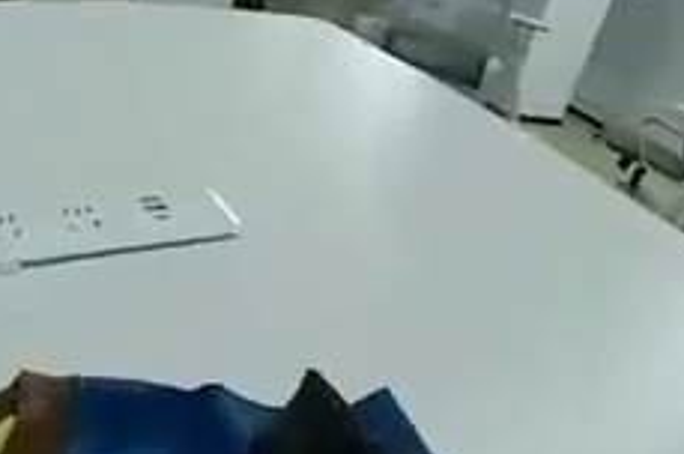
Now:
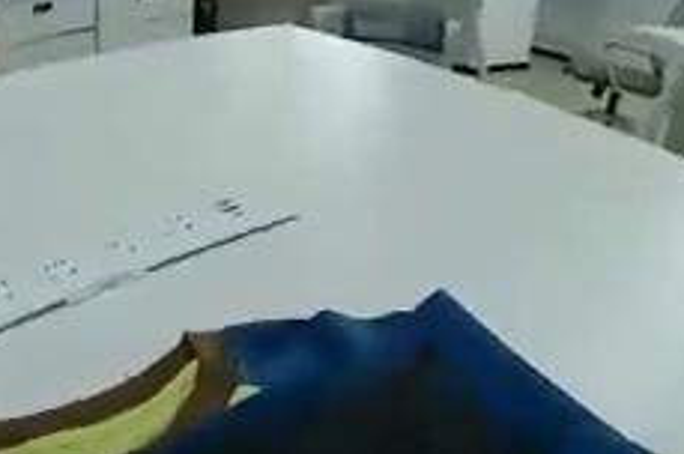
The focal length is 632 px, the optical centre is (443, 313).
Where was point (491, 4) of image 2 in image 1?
[537, 53]
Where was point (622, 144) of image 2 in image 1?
[648, 226]
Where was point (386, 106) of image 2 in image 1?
[399, 131]
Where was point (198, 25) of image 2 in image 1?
[239, 4]
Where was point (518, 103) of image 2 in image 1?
[545, 156]
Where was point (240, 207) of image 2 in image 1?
[167, 209]
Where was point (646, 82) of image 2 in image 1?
[674, 164]
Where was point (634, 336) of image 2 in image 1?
out of view
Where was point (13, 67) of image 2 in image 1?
[42, 3]
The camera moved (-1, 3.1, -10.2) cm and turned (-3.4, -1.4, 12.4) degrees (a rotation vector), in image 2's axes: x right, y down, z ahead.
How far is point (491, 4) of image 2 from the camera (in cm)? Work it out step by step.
In image 1: (537, 53)
Lens distortion: too large to triangulate
Depth by eye ≈ 395.7 cm
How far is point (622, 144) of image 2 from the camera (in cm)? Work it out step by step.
In image 1: (648, 226)
Lens distortion: too large to triangulate
Depth by eye ≈ 66.7 cm
